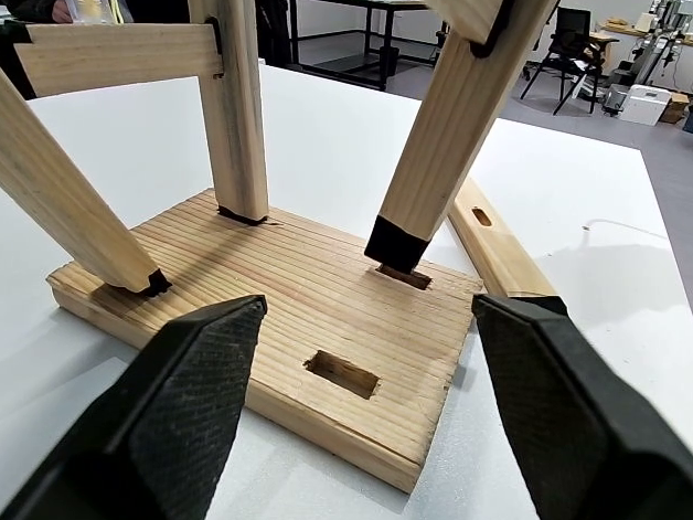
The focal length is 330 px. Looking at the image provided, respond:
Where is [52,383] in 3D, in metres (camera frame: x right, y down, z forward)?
(-0.155, 0.065, 0.178)

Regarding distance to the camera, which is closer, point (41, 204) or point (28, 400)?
point (41, 204)

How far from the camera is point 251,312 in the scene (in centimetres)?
8.9

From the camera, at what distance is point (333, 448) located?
0.498ft

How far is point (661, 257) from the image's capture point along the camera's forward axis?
307 millimetres

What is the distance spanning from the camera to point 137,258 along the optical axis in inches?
6.84

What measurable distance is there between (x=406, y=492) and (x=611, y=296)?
0.237 m

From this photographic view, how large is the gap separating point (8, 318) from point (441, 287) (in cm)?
27.1

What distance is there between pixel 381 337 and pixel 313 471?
0.238ft

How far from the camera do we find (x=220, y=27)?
0.188m

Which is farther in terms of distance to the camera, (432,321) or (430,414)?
(432,321)

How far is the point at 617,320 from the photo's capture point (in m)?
0.244

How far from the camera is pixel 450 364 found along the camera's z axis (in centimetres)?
17.2

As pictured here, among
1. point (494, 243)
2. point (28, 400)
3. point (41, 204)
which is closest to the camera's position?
point (41, 204)

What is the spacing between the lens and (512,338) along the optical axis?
0.239 ft

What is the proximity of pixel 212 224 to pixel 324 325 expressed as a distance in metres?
0.122

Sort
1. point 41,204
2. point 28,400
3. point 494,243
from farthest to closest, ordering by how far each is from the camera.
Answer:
point 494,243
point 28,400
point 41,204

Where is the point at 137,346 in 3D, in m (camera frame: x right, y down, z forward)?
(-0.118, 0.049, 0.191)

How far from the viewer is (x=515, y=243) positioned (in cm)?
28.1

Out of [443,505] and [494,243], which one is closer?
[443,505]

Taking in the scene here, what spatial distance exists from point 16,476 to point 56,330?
0.280ft

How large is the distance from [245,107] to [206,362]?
0.597 feet

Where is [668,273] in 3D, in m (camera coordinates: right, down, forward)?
(0.291, 0.012, 0.290)
